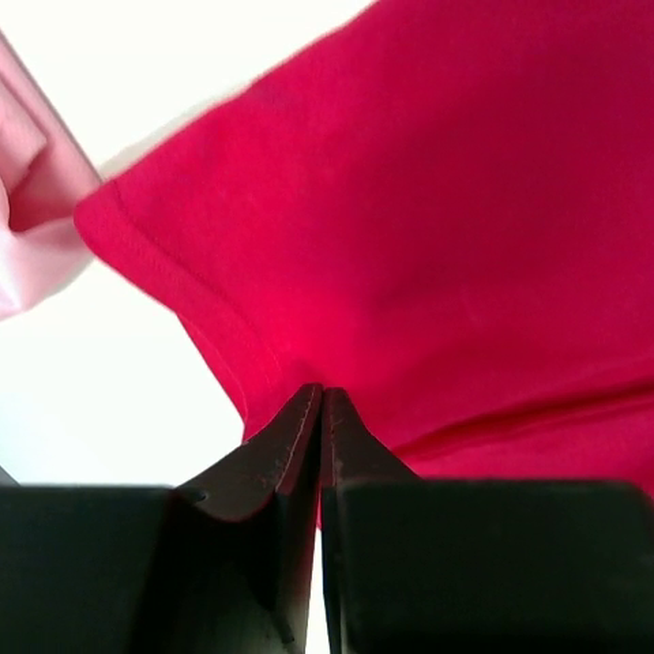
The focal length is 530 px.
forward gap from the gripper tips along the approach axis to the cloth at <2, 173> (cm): 6.2
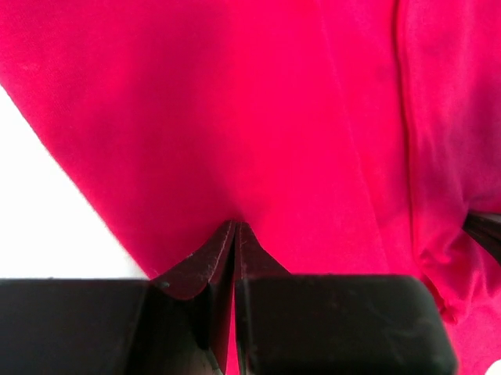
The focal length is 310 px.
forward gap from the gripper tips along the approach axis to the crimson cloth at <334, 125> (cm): 3.4
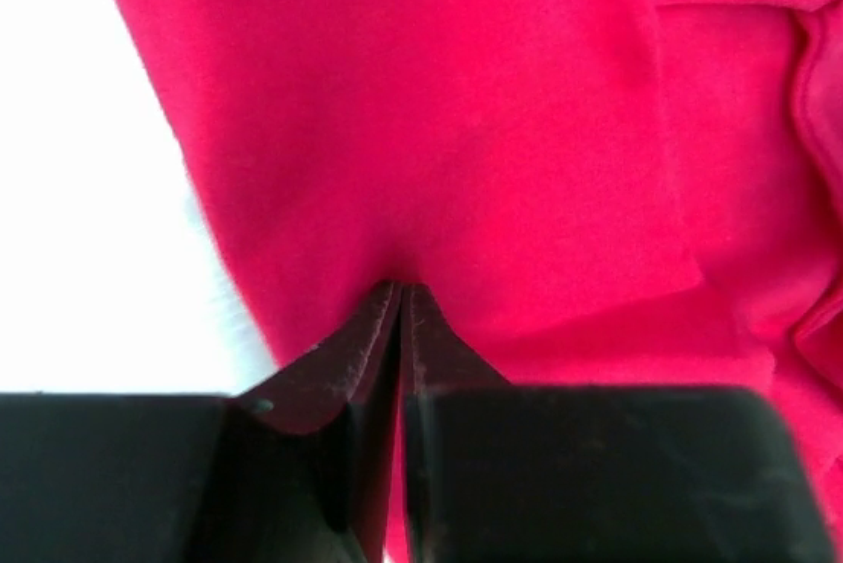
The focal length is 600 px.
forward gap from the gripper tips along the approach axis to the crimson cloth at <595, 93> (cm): 3.7
